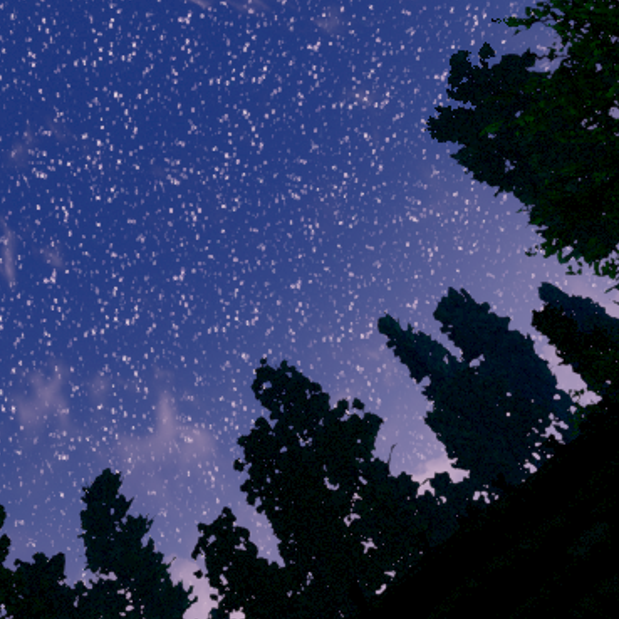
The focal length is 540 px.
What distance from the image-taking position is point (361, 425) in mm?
71969

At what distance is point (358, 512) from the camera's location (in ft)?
264

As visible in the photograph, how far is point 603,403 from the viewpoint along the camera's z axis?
14084mm

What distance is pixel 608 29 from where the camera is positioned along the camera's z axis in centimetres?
1460

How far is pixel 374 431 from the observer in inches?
3215

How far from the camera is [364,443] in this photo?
7684 centimetres
